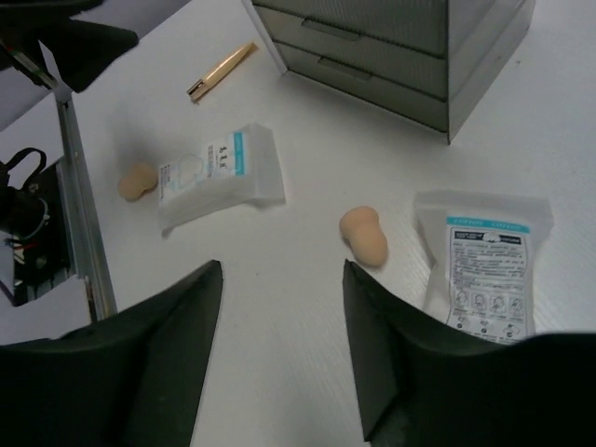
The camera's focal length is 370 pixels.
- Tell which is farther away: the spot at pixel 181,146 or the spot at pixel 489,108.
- the spot at pixel 181,146
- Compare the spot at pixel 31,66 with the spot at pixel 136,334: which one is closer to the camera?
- the spot at pixel 136,334
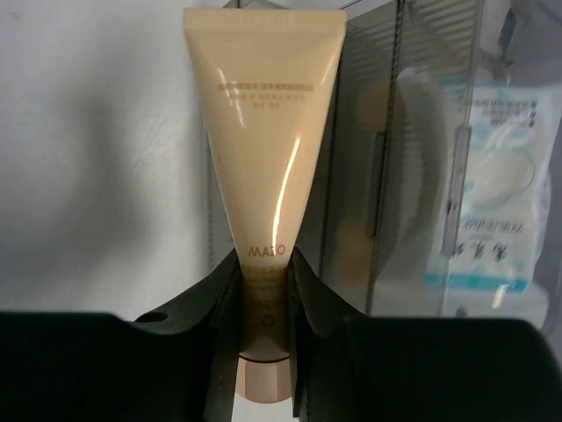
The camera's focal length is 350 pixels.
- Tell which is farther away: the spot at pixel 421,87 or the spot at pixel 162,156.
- the spot at pixel 162,156
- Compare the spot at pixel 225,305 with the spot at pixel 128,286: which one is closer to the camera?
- the spot at pixel 225,305
